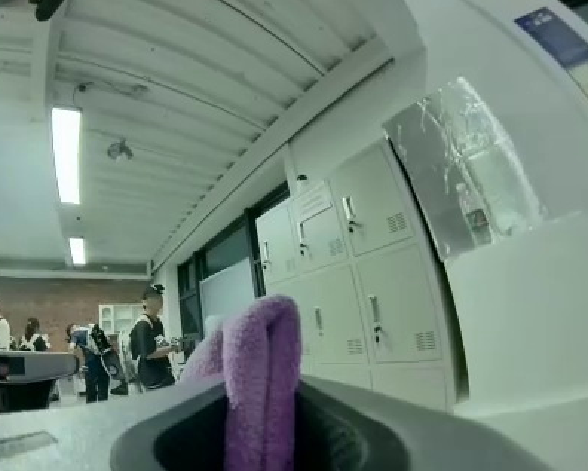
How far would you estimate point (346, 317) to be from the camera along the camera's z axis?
0.947m

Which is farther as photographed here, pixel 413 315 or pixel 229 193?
pixel 229 193

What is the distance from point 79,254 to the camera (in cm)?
274.0

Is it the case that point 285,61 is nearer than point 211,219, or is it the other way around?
point 285,61

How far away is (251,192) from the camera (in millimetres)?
2601

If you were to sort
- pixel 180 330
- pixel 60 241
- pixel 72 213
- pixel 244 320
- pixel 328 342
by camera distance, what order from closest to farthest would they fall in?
1. pixel 244 320
2. pixel 328 342
3. pixel 72 213
4. pixel 60 241
5. pixel 180 330

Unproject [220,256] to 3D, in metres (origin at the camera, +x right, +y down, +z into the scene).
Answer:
(-1.159, 0.320, 3.408)

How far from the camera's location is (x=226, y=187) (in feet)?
8.654

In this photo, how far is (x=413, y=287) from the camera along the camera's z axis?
2.568 ft

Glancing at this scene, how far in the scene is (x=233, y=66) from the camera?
4.802 ft

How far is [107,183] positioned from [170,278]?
8.765 ft

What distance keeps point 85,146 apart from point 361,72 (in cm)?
250.0

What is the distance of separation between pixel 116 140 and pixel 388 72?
236.4 centimetres

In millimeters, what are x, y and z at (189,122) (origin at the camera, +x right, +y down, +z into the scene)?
(-920, -1053, 1824)

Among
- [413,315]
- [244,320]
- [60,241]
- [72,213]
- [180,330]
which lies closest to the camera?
[244,320]

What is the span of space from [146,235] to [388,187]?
4065 mm

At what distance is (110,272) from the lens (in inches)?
154.15

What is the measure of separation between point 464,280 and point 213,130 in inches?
86.69

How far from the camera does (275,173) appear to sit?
234.8 centimetres

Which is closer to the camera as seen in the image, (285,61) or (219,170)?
(285,61)

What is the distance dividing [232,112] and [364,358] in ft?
6.795

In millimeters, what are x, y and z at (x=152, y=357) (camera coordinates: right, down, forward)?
(-1022, 879, 1290)

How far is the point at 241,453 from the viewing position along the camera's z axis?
0.062 metres
